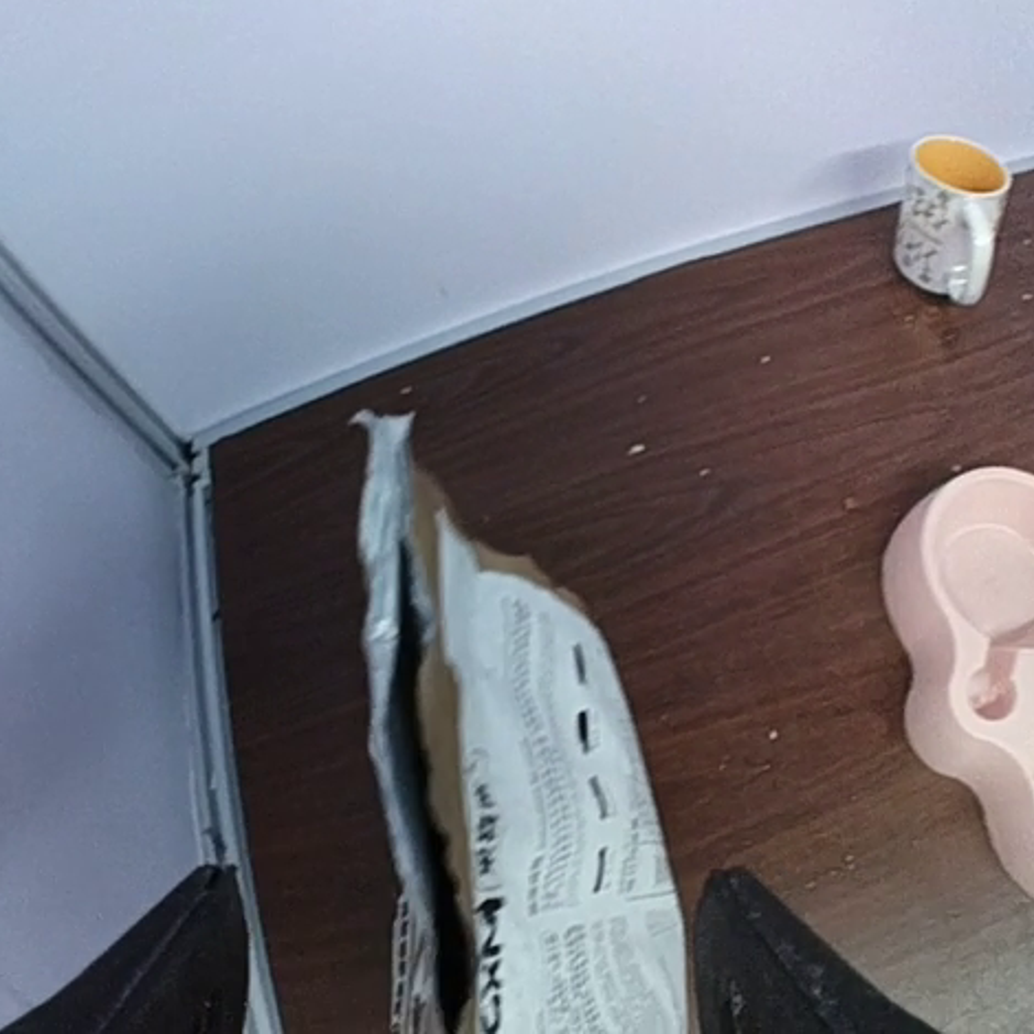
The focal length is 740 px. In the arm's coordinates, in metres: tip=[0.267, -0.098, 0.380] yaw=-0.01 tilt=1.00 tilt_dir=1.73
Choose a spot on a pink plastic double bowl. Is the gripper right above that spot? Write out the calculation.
Pink plastic double bowl: pixel (1028, 694)
Spot straight below the gripper: (595, 925)
Gap right in the picture: about 0.257 m
Gap up in the picture: about 0.096 m
Picture right, in the arm's axes = (cos(yaw), sin(yaw)) = (cos(-0.01), sin(-0.01)) = (1.000, -0.010)
Picture up, in the arm's axes = (-sin(yaw), cos(yaw)) = (0.010, 1.000)
Move = gap right * picture right + gap up * picture up = 0.257 * (1.000, -0.010) + 0.096 * (0.010, 1.000) = (0.258, 0.093) m
Target = tip + move = (0.267, -0.098) + (0.258, 0.093) = (0.525, -0.005) m
Distance to move = sqrt(0.258^2 + 0.093^2) = 0.274 m
Lined up (within 0.02 m)? 0.274 >= 0.02, so no
